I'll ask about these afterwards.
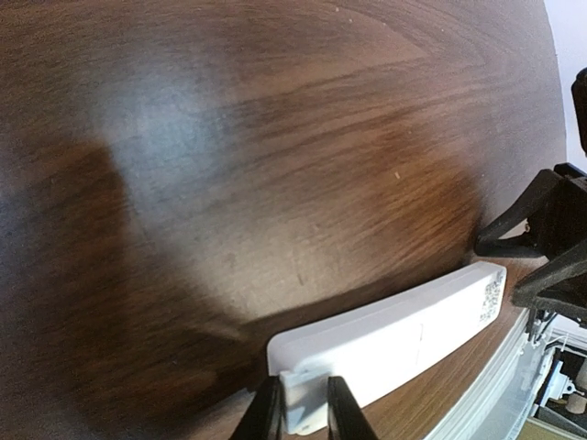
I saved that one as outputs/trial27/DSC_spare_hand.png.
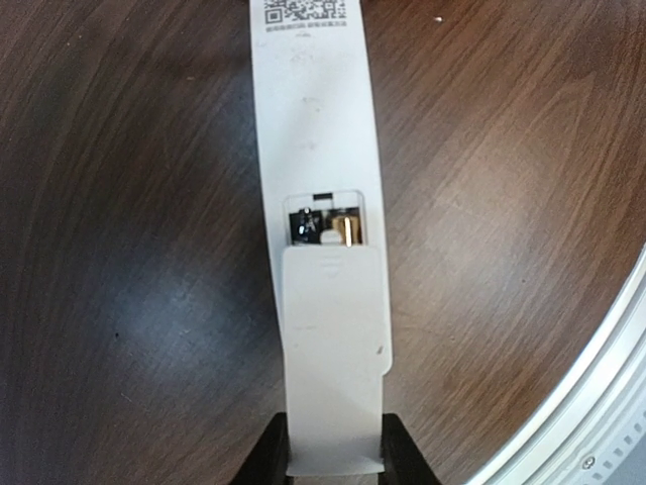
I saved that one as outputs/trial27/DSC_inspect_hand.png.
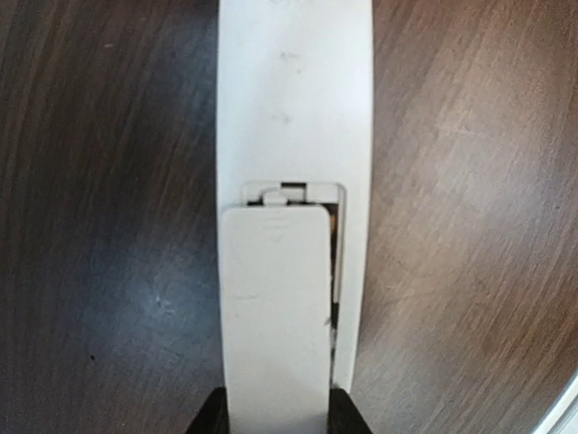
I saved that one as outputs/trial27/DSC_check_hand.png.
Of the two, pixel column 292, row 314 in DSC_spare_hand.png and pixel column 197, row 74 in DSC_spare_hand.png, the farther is pixel column 292, row 314 in DSC_spare_hand.png.
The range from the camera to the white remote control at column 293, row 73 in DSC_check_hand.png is 7.6 cm.
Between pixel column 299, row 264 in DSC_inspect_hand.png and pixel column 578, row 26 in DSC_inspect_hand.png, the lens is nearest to pixel column 299, row 264 in DSC_inspect_hand.png.
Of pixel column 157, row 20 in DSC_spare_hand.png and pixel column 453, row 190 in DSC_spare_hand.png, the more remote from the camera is pixel column 453, row 190 in DSC_spare_hand.png.
